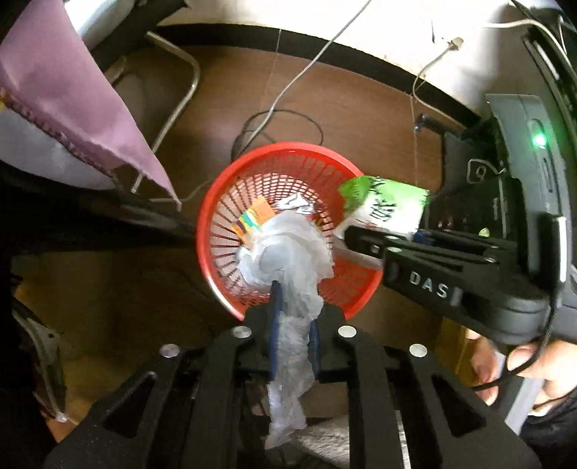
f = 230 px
<question>does the red basket at (292,154) sit closer to the lens than the spot at (206,41) does</question>
<answer>Yes.</answer>
<question>I'm trying to figure out if the spot at (193,85) or the spot at (265,256) is closer to the camera. Which?</question>
<answer>spot at (265,256)</answer>
<question>Distance from the spot at (193,85) to the red basket at (292,154)? Use cm. Number only.</question>
<answer>63.0</answer>
<question>Tell me the distance between the camera and the spot at (366,89). Use cm. Number only.</question>
<answer>74.6</answer>
<question>what depth is the spot at (225,44) at
Use cm. Number only.</question>
<answer>66.8</answer>
<question>How far does the camera sit from the spot at (485,187)? Use cm. Number only.</question>
<answer>43.7</answer>
<question>Kindly provide the distance between the spot at (265,256) and the spot at (225,44). Use cm. Number only.</question>
<answer>96.8</answer>
